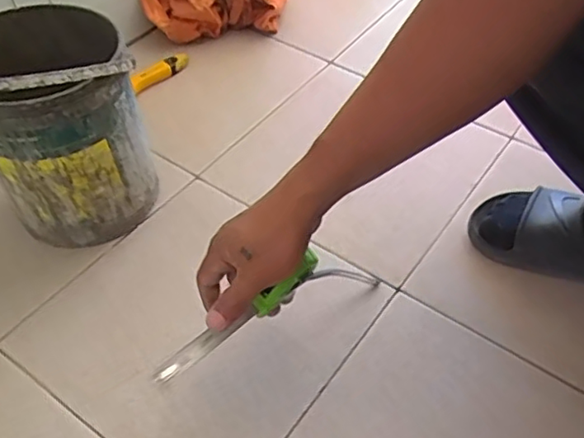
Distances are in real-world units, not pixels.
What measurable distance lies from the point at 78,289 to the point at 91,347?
0.08m

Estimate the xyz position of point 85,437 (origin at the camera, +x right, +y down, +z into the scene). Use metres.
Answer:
(-0.189, 0.201, 0.539)

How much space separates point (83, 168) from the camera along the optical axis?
61.5cm

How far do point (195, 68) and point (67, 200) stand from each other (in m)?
0.37

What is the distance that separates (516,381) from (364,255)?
0.21m

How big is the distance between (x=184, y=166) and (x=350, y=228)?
0.24 meters

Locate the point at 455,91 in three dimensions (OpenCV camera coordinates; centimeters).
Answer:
(12.4, -9.5, 44.1)

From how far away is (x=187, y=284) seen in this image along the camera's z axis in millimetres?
654

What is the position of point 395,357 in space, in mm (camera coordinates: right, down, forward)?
(104, 140, 582)

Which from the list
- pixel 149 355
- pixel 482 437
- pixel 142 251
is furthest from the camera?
pixel 142 251

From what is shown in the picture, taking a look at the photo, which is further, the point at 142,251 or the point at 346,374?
the point at 142,251

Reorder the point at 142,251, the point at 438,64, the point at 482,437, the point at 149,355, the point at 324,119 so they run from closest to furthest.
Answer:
1. the point at 438,64
2. the point at 482,437
3. the point at 149,355
4. the point at 142,251
5. the point at 324,119

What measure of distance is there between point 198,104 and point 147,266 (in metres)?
0.31

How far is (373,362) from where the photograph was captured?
58.1cm

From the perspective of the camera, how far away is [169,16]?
95.0cm

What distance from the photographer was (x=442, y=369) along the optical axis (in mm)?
568

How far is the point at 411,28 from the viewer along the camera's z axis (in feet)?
1.45

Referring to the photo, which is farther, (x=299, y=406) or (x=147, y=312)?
(x=147, y=312)

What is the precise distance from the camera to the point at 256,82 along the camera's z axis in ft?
3.01

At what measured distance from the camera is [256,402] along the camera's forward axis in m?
0.56

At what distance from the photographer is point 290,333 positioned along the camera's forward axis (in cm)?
61.0

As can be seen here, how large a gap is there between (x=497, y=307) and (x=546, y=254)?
3.15 inches

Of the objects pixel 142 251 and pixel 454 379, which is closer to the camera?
pixel 454 379
